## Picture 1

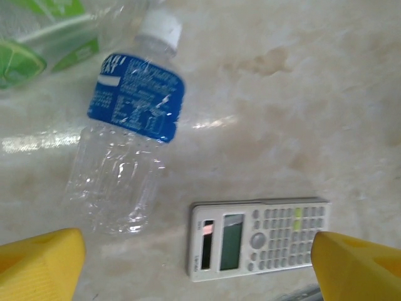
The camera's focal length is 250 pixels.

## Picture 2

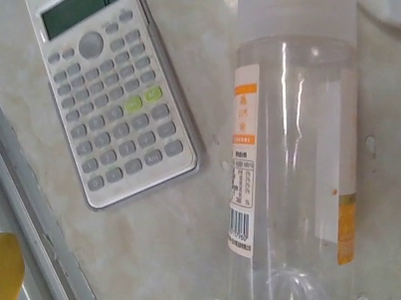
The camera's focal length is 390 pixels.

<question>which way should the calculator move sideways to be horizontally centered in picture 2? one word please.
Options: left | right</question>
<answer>right</answer>
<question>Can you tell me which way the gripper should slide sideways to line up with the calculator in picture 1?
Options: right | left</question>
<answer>right</answer>
